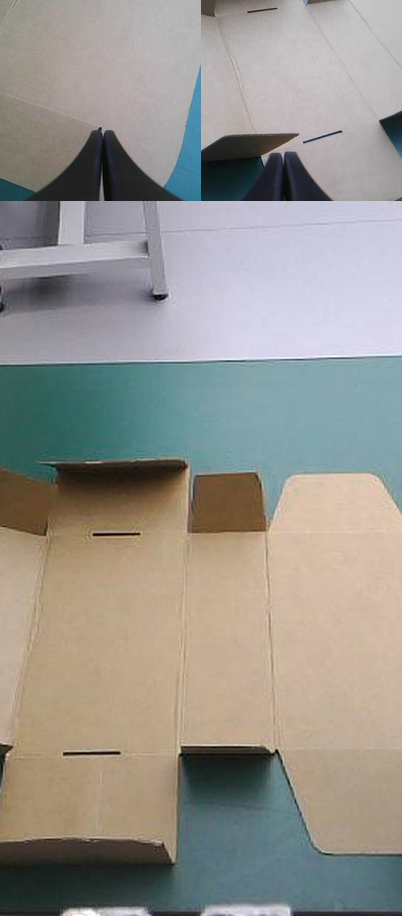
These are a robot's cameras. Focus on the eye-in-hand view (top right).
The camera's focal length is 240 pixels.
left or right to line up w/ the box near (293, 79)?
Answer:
Right.
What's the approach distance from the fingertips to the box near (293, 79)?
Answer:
10.7 inches.
